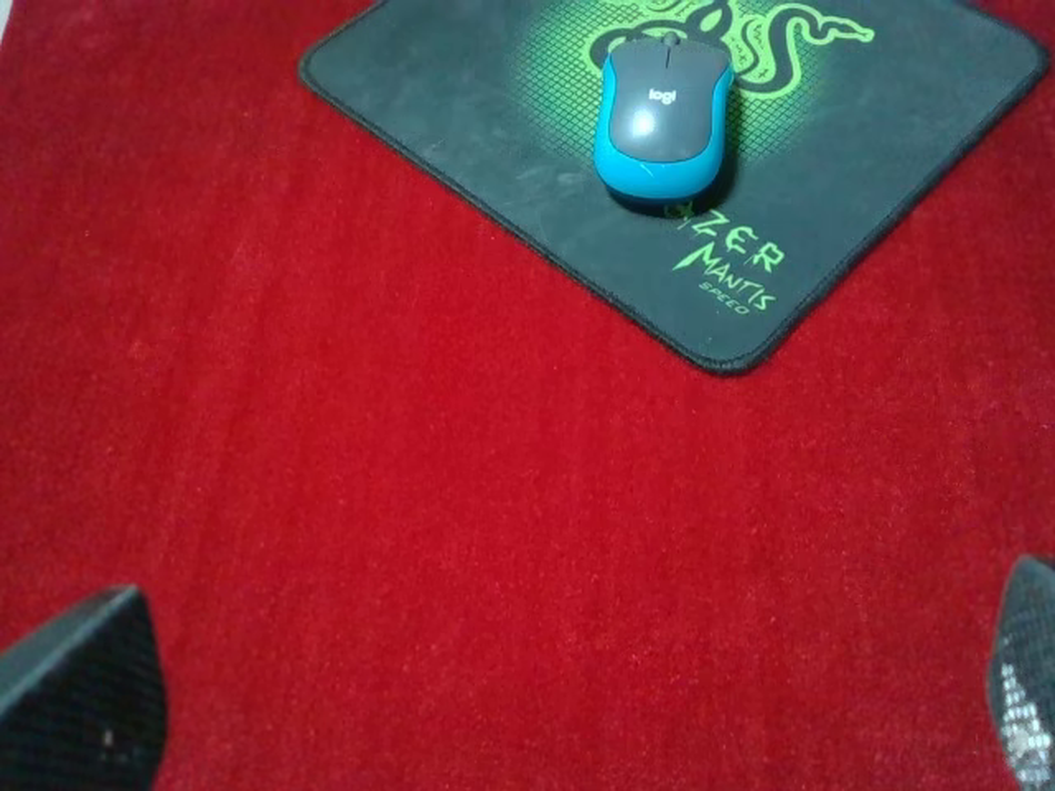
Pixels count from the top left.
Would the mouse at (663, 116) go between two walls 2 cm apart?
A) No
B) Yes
A)
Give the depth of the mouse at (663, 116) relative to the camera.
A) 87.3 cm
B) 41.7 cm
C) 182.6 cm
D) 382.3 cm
B)
